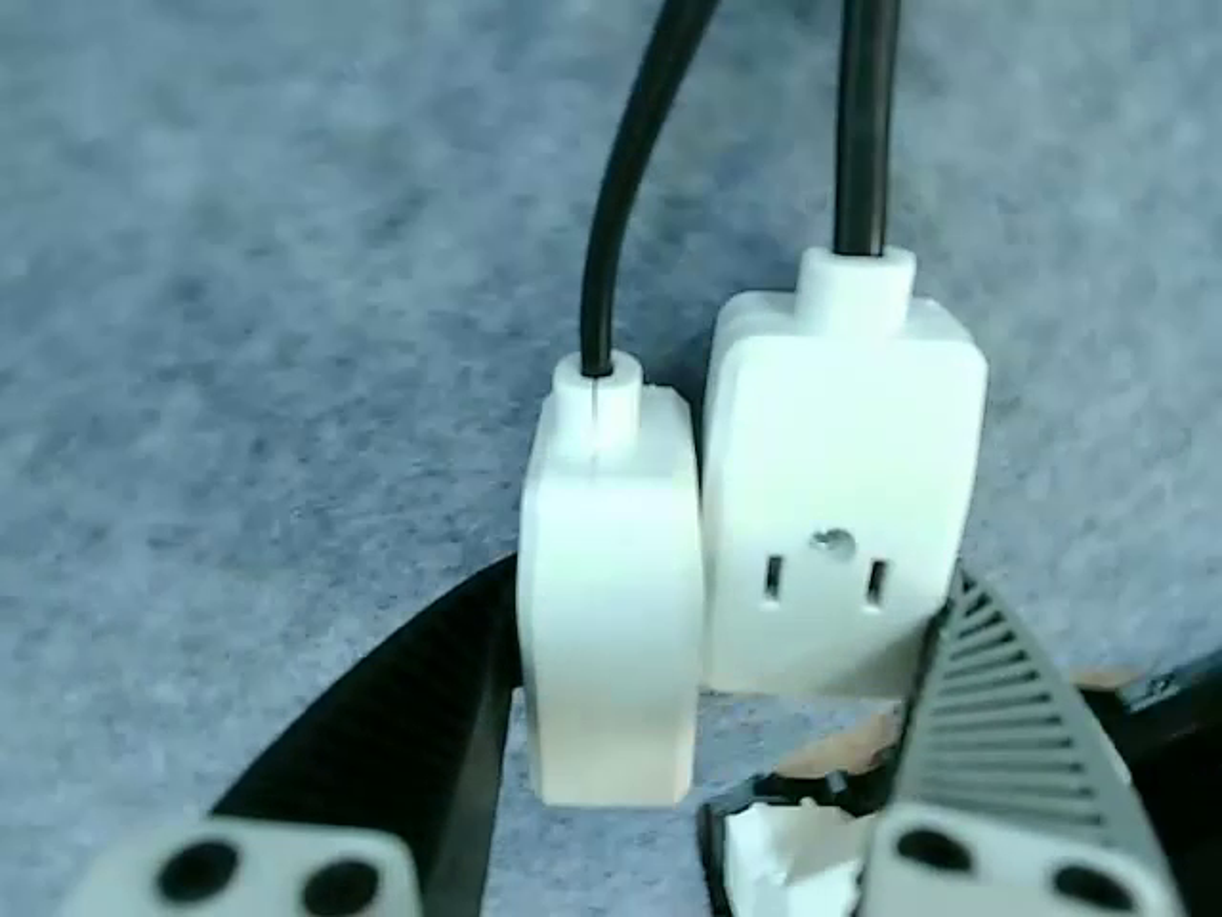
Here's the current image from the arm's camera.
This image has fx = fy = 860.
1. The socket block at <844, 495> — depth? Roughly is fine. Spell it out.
four inches
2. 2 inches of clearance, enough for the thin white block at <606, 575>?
yep
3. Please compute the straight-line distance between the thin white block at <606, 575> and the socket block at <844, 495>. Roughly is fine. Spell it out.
one inch
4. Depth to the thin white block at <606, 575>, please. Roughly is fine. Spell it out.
four inches
